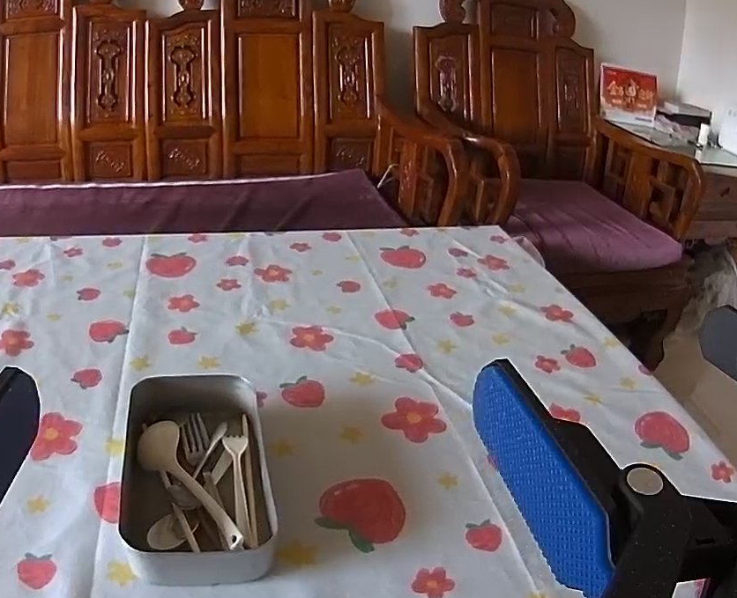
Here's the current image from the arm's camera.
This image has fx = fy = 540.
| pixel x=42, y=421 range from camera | 48.9 cm |
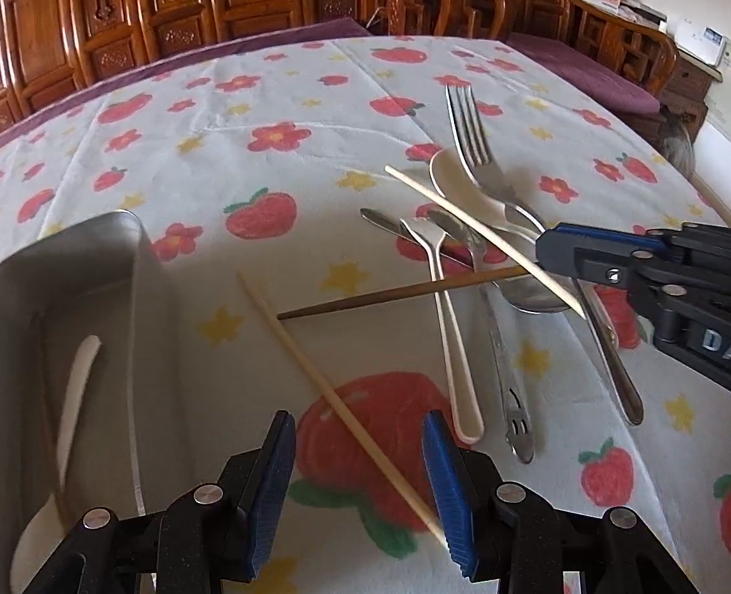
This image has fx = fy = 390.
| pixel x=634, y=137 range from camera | 38.1 cm |
